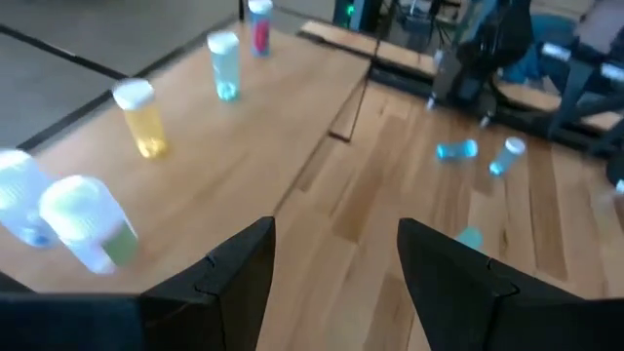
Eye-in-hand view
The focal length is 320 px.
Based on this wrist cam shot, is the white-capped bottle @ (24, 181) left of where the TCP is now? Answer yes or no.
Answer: Yes.
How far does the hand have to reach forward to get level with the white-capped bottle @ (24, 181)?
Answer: 0.07 m.
